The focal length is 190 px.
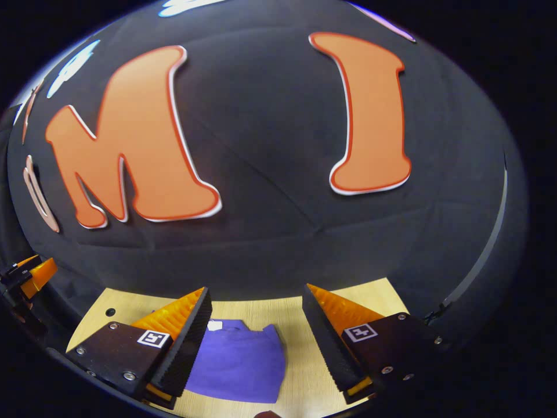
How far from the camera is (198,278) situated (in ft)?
1.25

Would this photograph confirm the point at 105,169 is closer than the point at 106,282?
Yes

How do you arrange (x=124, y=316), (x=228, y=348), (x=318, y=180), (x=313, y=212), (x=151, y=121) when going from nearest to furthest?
1. (x=151, y=121)
2. (x=318, y=180)
3. (x=313, y=212)
4. (x=228, y=348)
5. (x=124, y=316)

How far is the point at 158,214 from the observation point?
0.24 meters

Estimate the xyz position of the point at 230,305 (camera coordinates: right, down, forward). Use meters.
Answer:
(-0.139, 0.336, 0.490)

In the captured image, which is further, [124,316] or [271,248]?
[124,316]

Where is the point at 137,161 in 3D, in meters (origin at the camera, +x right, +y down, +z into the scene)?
(-0.185, -0.075, 0.189)

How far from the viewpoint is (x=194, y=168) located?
0.21 m

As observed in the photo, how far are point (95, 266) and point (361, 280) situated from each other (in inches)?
33.04

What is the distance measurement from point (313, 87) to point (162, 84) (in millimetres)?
178

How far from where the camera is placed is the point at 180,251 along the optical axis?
1.017ft

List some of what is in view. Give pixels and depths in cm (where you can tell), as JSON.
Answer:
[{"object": "light wooden table", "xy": [294, 313], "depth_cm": 44.9}, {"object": "purple garment", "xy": [239, 360]}]

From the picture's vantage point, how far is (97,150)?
161 millimetres

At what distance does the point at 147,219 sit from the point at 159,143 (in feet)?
0.48

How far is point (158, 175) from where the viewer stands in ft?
0.68

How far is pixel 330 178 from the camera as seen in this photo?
25.1cm

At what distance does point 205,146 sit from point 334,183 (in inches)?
7.07

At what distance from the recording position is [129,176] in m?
0.20
